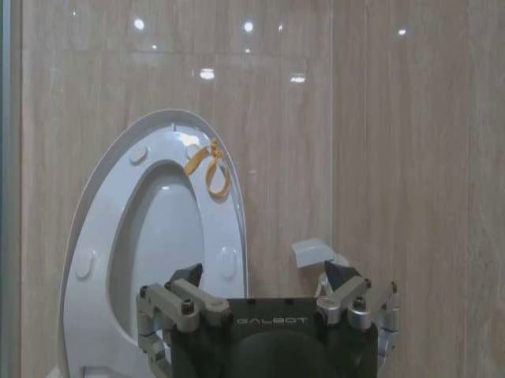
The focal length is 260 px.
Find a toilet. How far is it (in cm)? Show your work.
Position in the image: (151, 220)
Opposite edges: (68, 244), (245, 244)
Apparent size = 245 - 68 = 177 px
Actual size: about 38.4 cm
Depth = focal length * actual size / apparent size = 260 * 38.4 / 177 = 56.4 cm
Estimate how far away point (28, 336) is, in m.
0.775
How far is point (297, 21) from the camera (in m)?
0.888
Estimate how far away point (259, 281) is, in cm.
83.0
